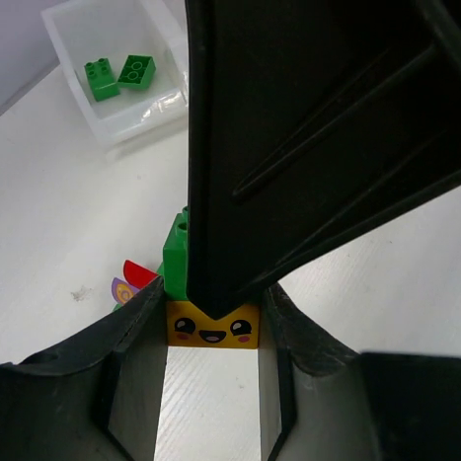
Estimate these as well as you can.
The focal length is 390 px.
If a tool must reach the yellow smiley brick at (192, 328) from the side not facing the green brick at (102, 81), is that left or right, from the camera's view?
right

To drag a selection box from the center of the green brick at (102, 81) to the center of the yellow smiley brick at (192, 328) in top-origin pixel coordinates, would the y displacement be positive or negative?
positive

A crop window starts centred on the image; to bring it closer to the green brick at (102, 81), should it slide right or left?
left

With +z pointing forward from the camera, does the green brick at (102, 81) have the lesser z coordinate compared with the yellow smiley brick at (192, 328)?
no

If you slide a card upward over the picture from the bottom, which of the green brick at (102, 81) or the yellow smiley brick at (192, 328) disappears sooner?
the yellow smiley brick

